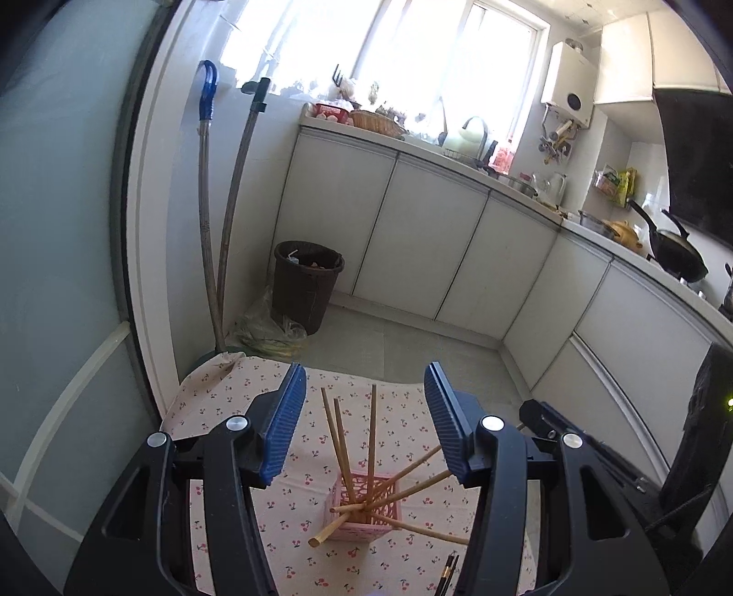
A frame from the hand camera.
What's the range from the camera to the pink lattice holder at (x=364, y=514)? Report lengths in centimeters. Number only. 27.0
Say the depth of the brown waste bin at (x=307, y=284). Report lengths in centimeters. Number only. 93.9
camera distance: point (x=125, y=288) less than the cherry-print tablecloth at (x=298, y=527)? Yes
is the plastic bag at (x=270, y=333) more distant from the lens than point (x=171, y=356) Yes
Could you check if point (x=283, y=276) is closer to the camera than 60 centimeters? No
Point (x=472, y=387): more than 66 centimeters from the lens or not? Yes
